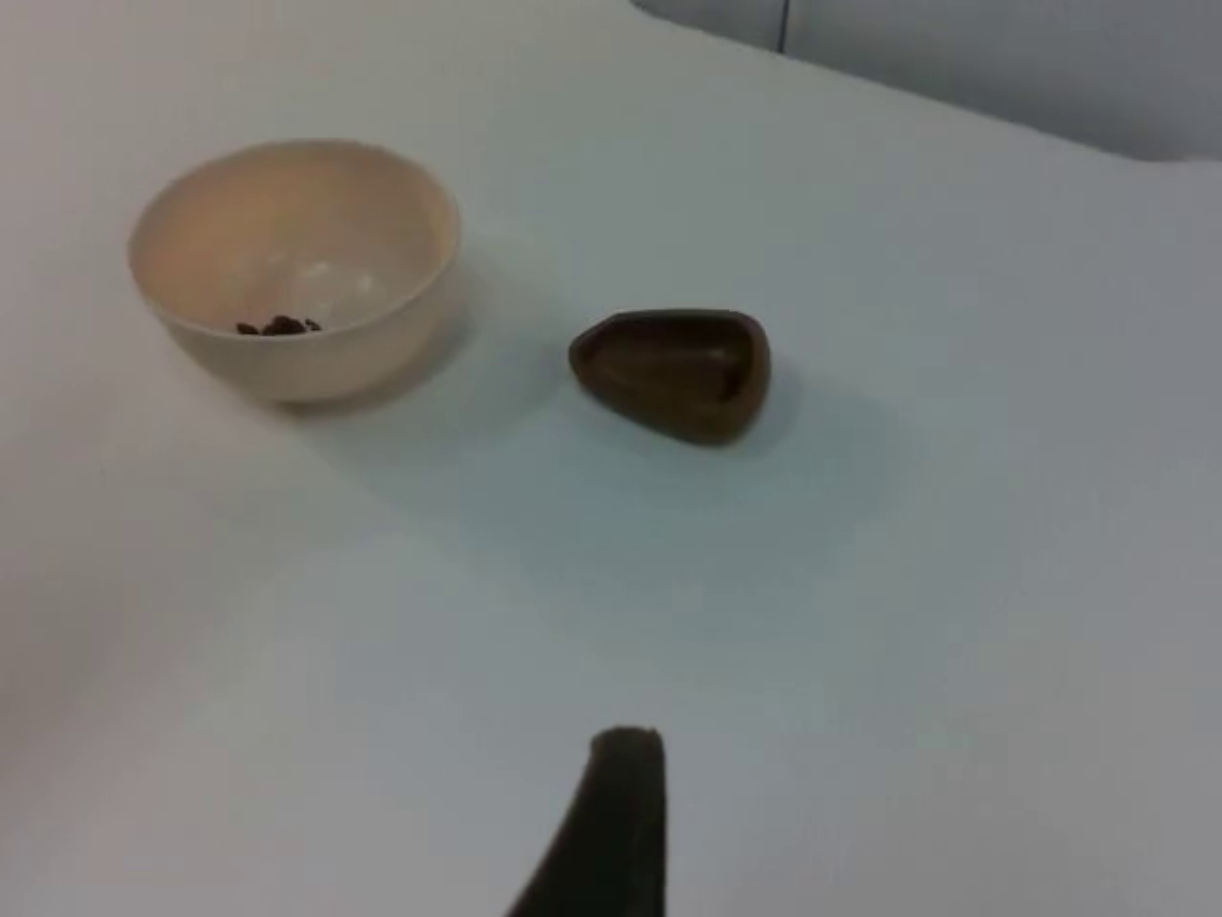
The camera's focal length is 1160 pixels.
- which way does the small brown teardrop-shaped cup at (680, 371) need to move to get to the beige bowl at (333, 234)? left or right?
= left
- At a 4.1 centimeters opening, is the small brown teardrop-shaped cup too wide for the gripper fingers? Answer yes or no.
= yes
